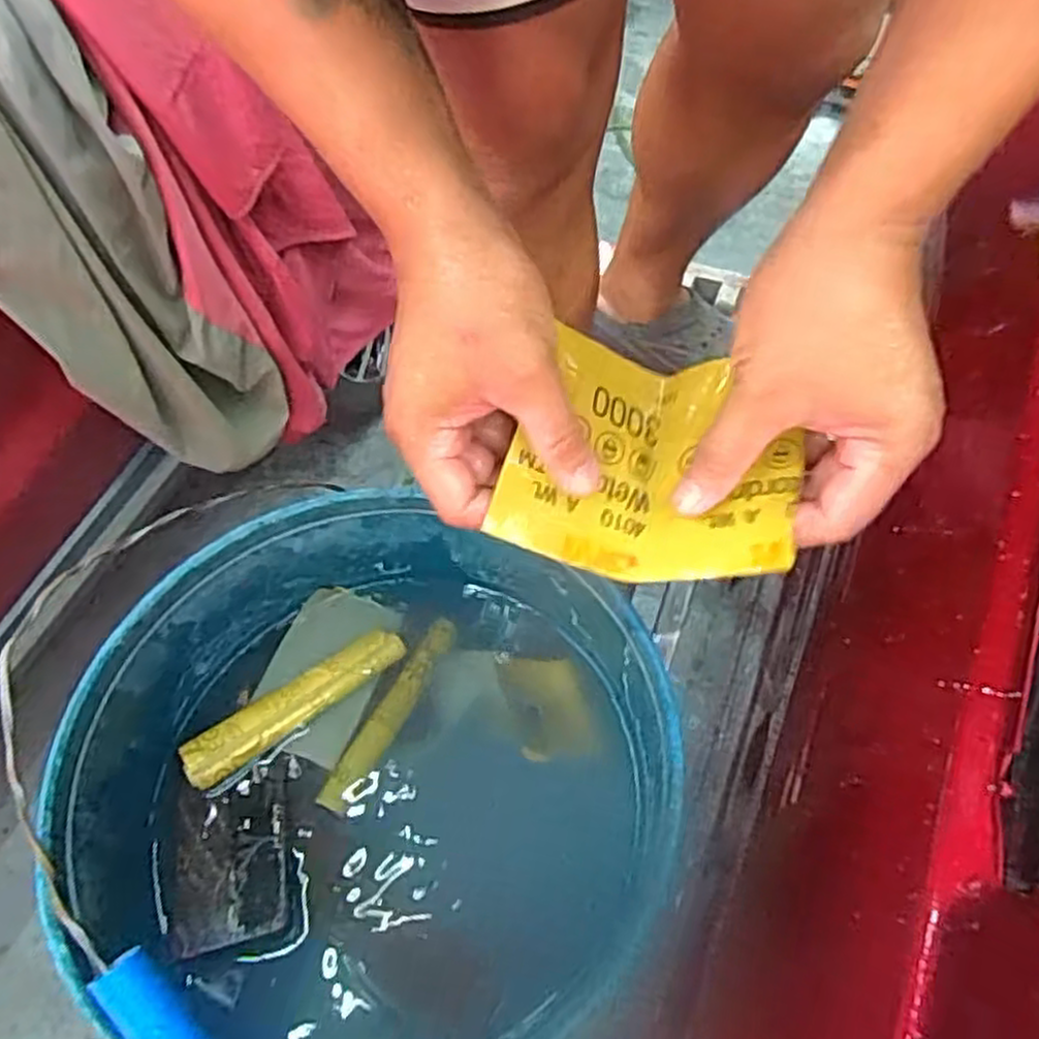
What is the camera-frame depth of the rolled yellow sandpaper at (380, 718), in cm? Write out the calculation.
Opposite edges: (451, 621), (325, 809)
Physical span across the line of sight ≈ 14.4 cm
Apparent span = √((451 − 325)² + (809 − 621)²) = 226 px
Focal length ≈ 780 px
Depth = focal length × physical span ÷ apparent span = 780 × 14.4 ÷ 226 = 49.7 cm
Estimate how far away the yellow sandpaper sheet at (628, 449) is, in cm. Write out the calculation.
Opposite edges: (513, 437), (798, 496)
Physical span across the line of sight ≈ 13.6 cm
Apparent span = √((798 − 513)² + (496 − 437)²) = 291 px
Depth = focal length × physical span ÷ apparent span = 780 × 13.6 ÷ 291 = 36.5 cm
